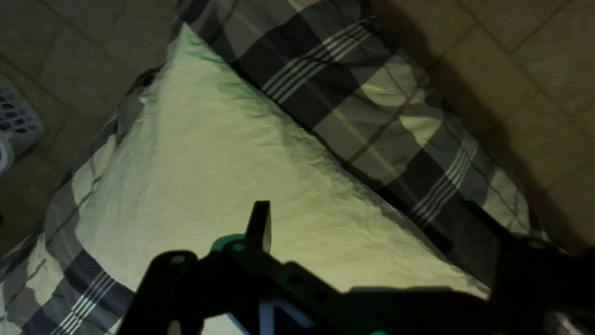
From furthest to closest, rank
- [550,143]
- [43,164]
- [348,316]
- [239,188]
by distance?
[43,164] → [550,143] → [239,188] → [348,316]

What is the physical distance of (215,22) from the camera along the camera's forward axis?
0.532 m

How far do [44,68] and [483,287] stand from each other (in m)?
1.632

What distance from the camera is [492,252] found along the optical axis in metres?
0.130

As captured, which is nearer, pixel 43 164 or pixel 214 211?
pixel 214 211

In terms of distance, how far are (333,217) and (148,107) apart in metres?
0.348

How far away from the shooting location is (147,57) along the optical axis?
49.51 inches

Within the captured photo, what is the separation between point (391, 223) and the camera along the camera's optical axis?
480mm

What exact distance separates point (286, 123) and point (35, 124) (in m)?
1.367

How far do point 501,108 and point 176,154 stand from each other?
98.0 cm

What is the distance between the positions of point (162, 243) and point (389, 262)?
0.373m

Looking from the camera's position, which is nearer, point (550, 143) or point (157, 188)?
point (157, 188)

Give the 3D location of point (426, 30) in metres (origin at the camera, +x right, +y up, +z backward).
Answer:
(0.375, 0.412, -1.008)

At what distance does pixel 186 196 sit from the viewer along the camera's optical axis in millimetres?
548

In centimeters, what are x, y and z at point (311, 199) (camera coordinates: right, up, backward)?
(1.7, -4.4, -50.2)

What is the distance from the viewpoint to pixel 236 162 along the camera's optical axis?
20.08 inches

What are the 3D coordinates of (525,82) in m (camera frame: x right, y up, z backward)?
(0.671, 0.260, -1.016)

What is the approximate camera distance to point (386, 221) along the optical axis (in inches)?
18.95

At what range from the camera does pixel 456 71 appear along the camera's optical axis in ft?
3.398

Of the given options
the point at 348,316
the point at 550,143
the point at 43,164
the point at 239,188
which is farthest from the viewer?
the point at 43,164

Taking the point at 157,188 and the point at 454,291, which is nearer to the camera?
the point at 454,291

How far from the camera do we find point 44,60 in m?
1.330

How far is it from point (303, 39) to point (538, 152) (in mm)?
949
